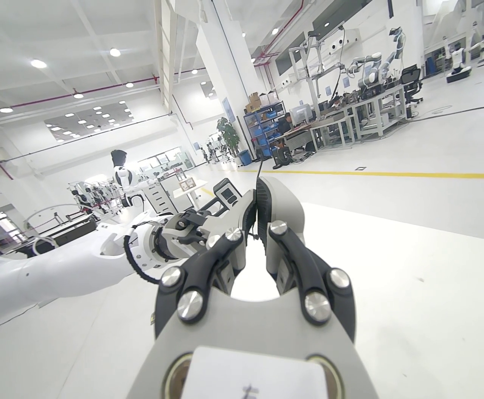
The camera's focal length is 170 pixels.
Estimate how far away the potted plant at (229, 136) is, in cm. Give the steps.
Actual span ~ 114.8 cm
Opposite edges: (220, 118), (238, 152)
Span in the image = sqrt((238 - 220)**2 + (152 - 118)**2) = 38 px
Depth = focal length * actual span / span in the image = 170 * 114.8 / 38 = 513.6 cm
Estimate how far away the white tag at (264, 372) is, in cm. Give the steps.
Actual span ~ 3.7 cm
Opposite edges: (188, 372), (323, 372)
Span in the image = 323 - 188 = 135 px
Depth = focal length * actual span / span in the image = 170 * 3.7 / 135 = 4.7 cm
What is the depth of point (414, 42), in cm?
419.0
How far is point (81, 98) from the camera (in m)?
5.578
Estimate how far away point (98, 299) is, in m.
1.977
